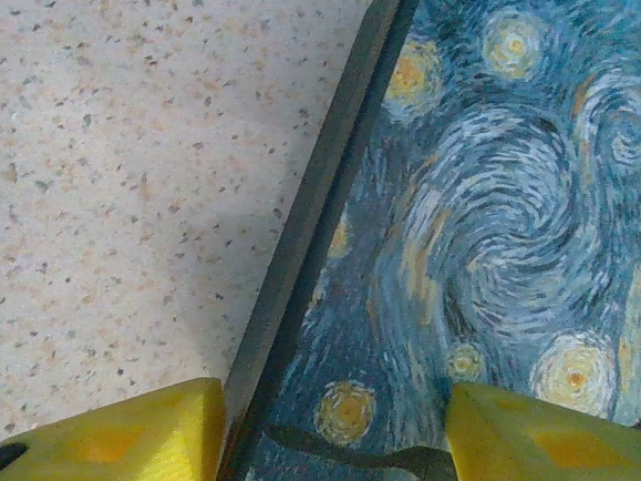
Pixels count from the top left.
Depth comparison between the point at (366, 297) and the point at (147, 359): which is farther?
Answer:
Looking at the point at (366, 297) and the point at (147, 359), the one further back is the point at (147, 359).
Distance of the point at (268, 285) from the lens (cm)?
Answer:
The z-distance from the camera to the point at (268, 285) is 14.0 cm.
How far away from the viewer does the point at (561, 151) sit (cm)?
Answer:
Looking through the camera, the point at (561, 151) is about 9.5 cm away.
